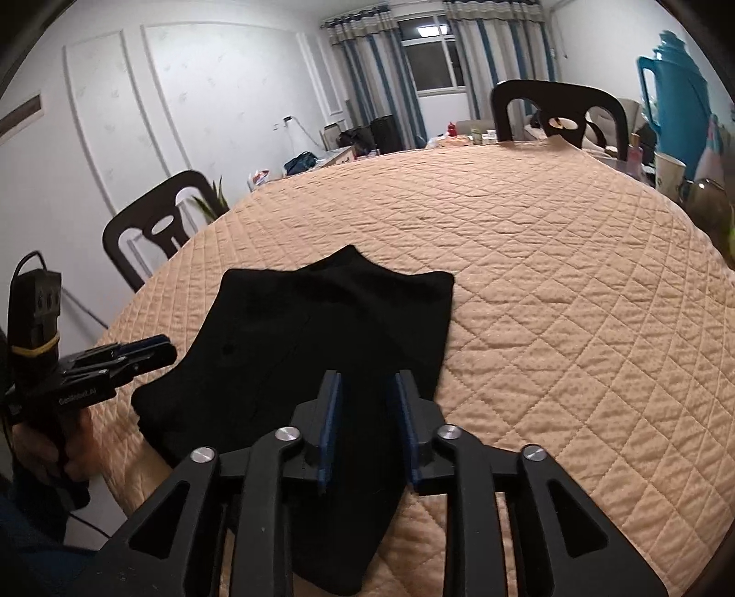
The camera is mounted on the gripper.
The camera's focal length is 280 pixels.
Of the point at (428, 85) and the point at (375, 238), the one sitting further away is the point at (428, 85).
By my estimate, the point at (342, 485) is 0.108m from the camera.
The point at (525, 223) has a depth from the camera of 0.259m.
In this image, the depth of the point at (327, 122) is roughly 3.004m.
